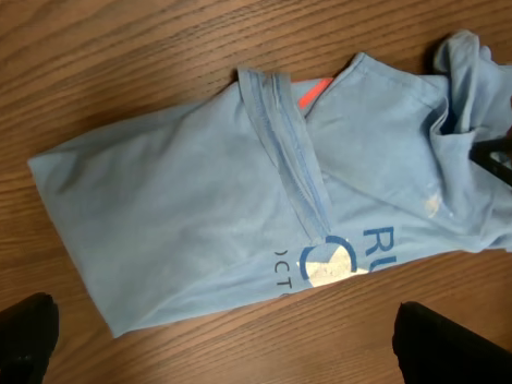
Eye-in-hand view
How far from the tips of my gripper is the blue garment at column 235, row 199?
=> Roughly 0.230 metres
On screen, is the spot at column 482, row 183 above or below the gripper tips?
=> Above
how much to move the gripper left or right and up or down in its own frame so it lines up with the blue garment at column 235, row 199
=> 0.006 metres to the right, 0.079 metres down
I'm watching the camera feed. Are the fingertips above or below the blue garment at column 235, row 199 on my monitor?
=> Below
